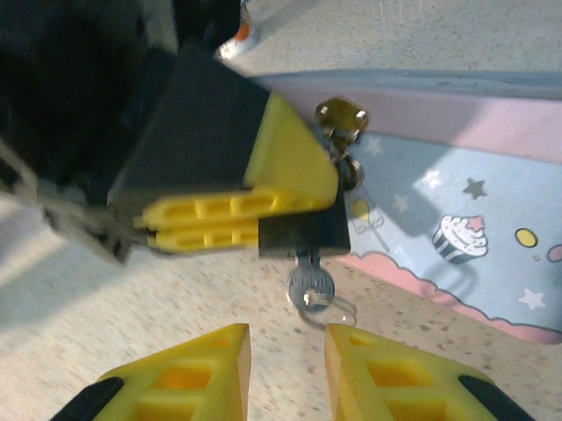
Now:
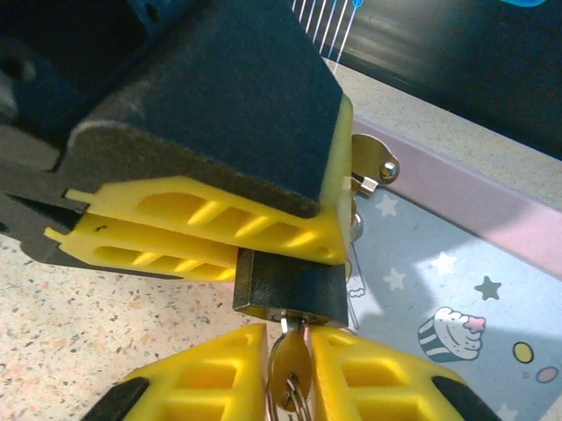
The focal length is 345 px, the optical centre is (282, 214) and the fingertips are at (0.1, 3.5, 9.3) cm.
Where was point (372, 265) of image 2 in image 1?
[381, 197]
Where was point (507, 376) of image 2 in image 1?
[519, 263]
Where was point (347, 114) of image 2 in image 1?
[273, 108]
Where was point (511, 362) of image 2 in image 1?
[518, 249]
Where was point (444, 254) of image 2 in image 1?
[430, 170]
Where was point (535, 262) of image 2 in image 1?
[503, 152]
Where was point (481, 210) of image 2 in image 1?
[441, 123]
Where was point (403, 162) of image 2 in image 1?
[370, 107]
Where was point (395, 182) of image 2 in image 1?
[371, 125]
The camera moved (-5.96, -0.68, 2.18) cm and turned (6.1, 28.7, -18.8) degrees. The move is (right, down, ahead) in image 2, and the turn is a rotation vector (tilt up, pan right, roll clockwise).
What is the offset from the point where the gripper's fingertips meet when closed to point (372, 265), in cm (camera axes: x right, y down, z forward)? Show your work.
In image 1: (381, 197)
Lens distortion: small
Without the rotation = (381, 197) rotated by (-6.1, -28.7, 18.8) degrees = (201, 238)
Shift in x = 201 - 372 = -171 px
Pixels from centre = 201 - 282 = -81 px
Depth = (focal length * move right - pixels from centre * move ahead) / shift = (345 * (-5.96) - (-81) * 2.18) / (-171) = (-2056.2 - (-176.58)) / (-171) = -1879.62 / (-171) = 11.0 cm
Right of the camera = (x - centre x) * depth / focal length = (372 - 282) * 11.0 / 345 = 2.9 cm
Down from the camera = (y - centre y) * depth / focal length = (265 - 214) * 11.0 / 345 = 1.6 cm
Offset = (right, down, depth) - fingertips = (2.9, 1.6, 11.0) - (0.1, 3.5, 9.3) = (2.8, -1.9, 1.7) cm
Between the fingers? no
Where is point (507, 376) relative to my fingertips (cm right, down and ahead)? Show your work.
In image 1: (519, 263)
Lens distortion: small
Without the rotation = (519, 263) rotated by (-6.1, -28.7, 18.8) degrees = (294, 328)
Shift in x = 294 - 507 = -213 px
Pixels from centre = 294 - 282 = 12 px
Depth = (focal length * move right - pixels from centre * move ahead) / shift = (345 * (-5.96) - 12 * 2.18) / (-213) = (-2056.2 - 26.16) / (-213) = -2082.36 / (-213) = 9.8 cm
Right of the camera = (x - centre x) * depth / focal length = (507 - 282) * 9.8 / 345 = 6.4 cm
Down from the camera = (y - centre y) * depth / focal length = (376 - 214) * 9.8 / 345 = 4.6 cm
Offset = (right, down, depth) - fingertips = (6.4, 4.6, 9.8) - (0.1, 3.5, 9.3) = (6.3, 1.1, 0.5) cm
Between the fingers? no
